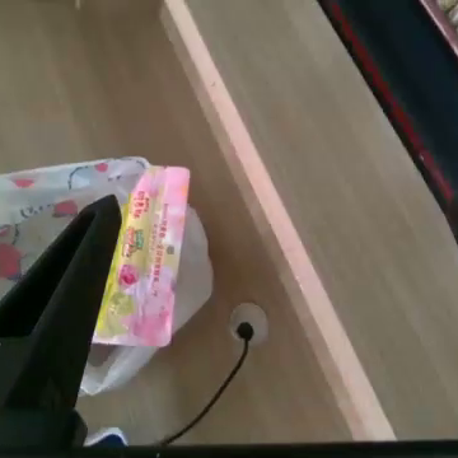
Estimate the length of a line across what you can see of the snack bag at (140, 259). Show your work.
Physical span ≈ 16.9 cm
Opposite edges: (131, 346), (151, 167)
Span in the image = √((151 - 131)² + (346 - 167)²) = 180 px
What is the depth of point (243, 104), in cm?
36.9
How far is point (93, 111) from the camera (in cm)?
61.1
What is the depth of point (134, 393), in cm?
47.1
